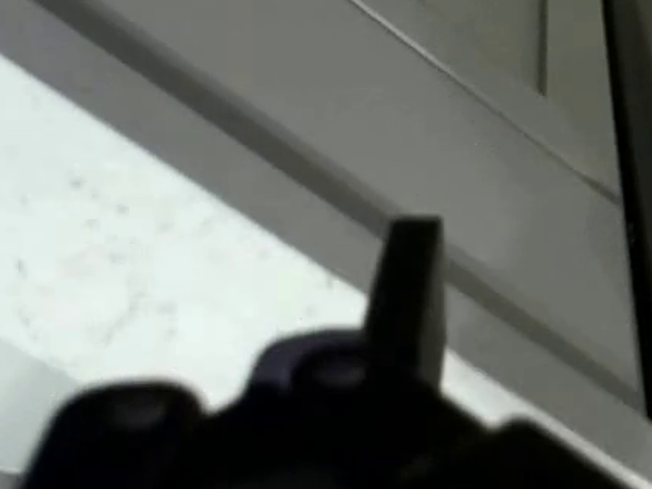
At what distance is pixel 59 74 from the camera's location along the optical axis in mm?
362

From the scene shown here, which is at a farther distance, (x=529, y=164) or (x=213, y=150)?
(x=529, y=164)

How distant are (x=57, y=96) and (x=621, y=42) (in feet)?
1.842

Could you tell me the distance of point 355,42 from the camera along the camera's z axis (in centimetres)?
52.7

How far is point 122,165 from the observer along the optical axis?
0.365 meters

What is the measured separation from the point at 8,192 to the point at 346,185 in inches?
4.56

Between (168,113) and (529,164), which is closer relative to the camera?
(168,113)

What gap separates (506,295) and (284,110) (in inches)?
4.37

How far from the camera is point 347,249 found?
0.382 m

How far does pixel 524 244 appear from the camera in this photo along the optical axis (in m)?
0.481

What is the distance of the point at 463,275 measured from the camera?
1.428 feet

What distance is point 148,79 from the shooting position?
0.385 m

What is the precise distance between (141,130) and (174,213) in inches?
1.10

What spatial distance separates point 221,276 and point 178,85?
2.92 inches

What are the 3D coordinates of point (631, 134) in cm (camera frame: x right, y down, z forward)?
(19.0, -6.8, 68.7)

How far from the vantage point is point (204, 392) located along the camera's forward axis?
15.88 inches

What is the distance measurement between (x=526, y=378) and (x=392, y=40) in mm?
220

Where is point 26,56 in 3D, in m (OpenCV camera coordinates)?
(-0.089, -0.058, 0.360)

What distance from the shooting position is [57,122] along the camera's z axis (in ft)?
1.187

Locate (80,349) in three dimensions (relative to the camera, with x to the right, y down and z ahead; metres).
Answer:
(-0.080, 0.034, 0.405)
